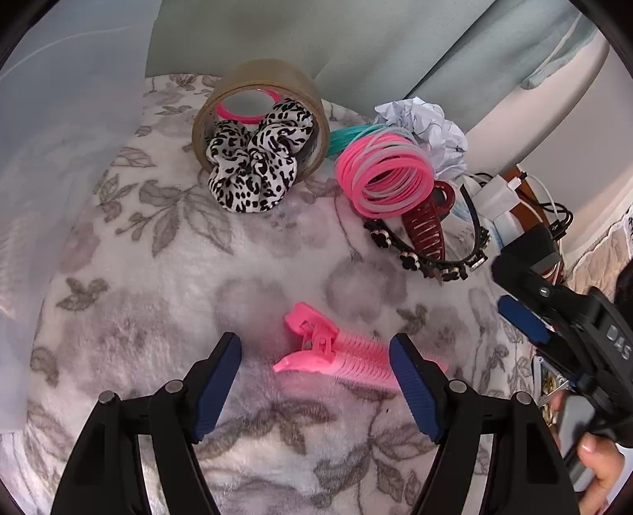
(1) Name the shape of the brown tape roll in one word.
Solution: Round
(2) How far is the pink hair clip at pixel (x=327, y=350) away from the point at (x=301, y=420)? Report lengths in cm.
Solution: 4.0cm.
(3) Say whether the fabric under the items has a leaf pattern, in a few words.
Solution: Yes, it does.
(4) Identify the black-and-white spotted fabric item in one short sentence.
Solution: It is a scrunchie.
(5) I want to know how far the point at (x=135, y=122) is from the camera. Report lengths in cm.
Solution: 15.7cm.
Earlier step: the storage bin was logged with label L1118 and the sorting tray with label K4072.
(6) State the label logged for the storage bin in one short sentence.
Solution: The storage bin was logged with label L1118.
